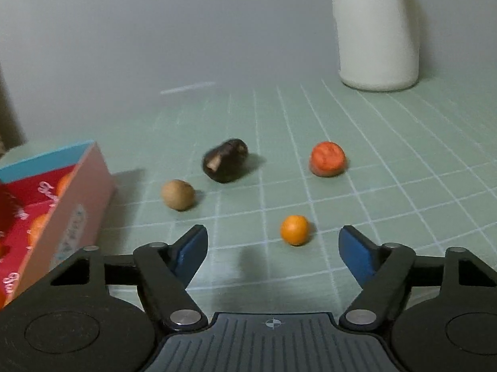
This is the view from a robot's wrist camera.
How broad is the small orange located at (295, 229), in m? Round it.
0.02 m.

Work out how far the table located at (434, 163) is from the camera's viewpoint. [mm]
246 mm.

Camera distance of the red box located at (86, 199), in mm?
216 mm.

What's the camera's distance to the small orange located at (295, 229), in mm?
188 mm.

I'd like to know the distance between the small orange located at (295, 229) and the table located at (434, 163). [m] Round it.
0.15 m.

